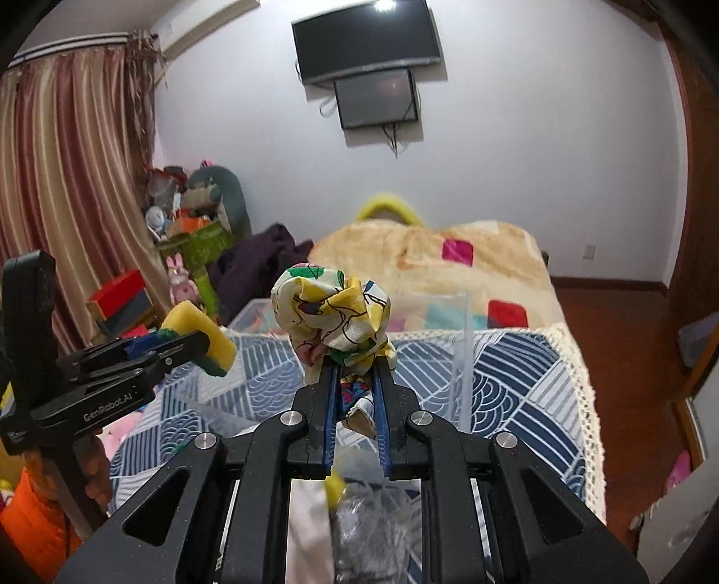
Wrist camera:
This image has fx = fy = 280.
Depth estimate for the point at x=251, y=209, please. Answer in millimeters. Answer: Depth: 1715 mm.
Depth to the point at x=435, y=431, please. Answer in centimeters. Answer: About 7.1 cm.
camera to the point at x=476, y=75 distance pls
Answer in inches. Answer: I'd say 37.0 in.
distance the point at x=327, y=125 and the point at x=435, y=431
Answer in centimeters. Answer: 159.3 cm
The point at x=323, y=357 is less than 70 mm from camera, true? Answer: No.
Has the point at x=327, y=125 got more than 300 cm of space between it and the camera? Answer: No.
